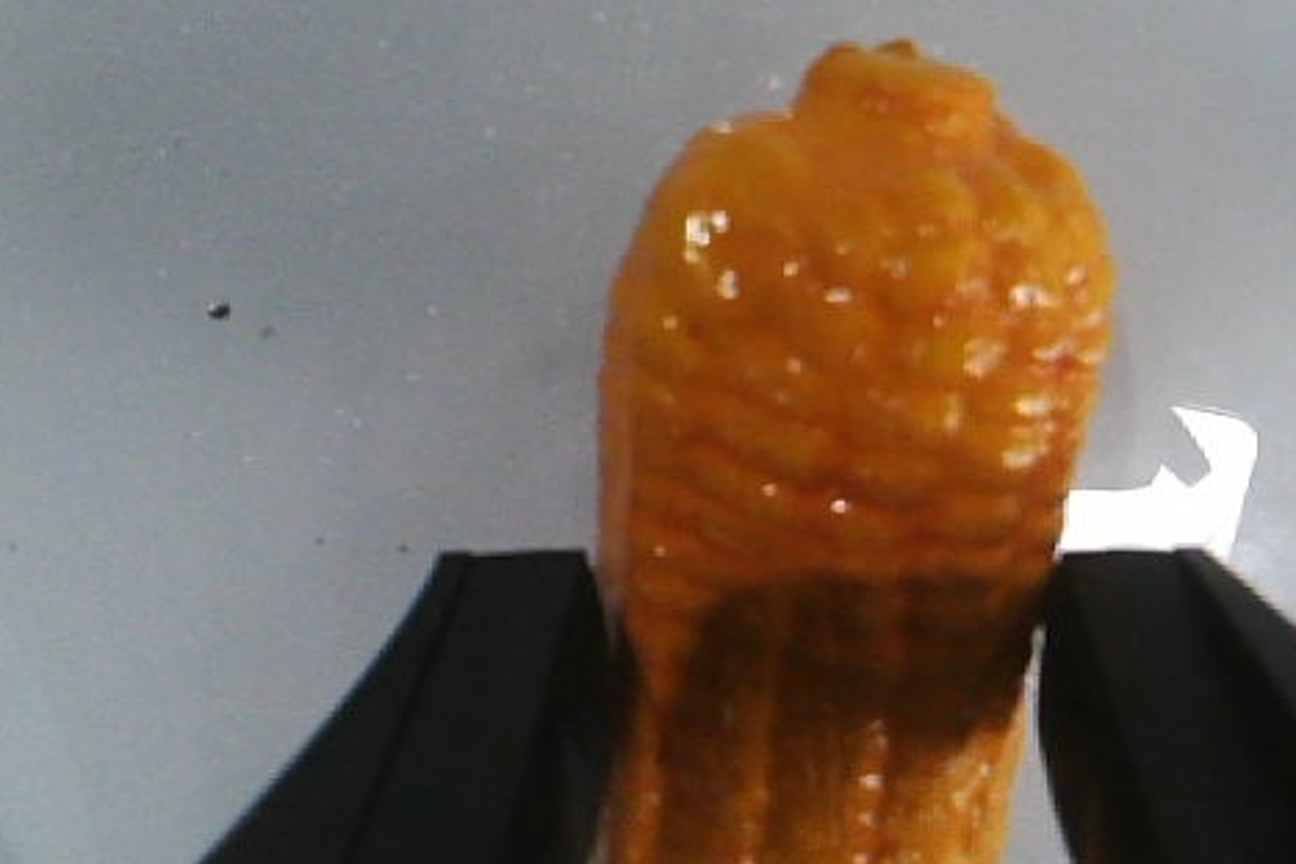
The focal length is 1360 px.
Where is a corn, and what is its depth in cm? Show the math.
Position in the image: (859, 336)
Edges: (602, 513), (1059, 513)
Span in the image = 1059 - 602 = 457 px
Actual span ≈ 3.8 cm
Distance = focal length * actual span / span in the image = 1360 * 3.8 / 457 = 11.3 cm
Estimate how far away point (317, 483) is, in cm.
15.9
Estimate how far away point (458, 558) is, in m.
0.111
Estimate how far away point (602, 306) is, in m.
0.152
